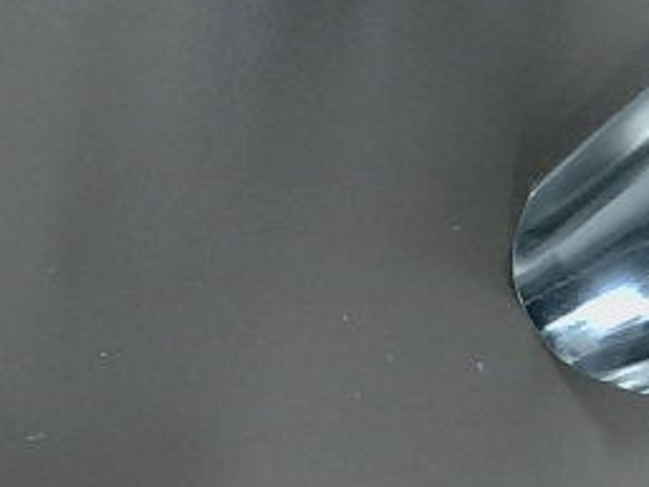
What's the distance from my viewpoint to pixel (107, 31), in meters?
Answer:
0.369 meters
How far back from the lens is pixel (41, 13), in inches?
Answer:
14.5 inches
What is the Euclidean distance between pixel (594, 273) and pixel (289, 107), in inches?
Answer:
4.1 inches
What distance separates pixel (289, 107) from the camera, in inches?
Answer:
14.5 inches
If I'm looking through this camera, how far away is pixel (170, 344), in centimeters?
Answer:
35.4 centimeters
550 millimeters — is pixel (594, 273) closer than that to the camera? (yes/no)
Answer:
yes
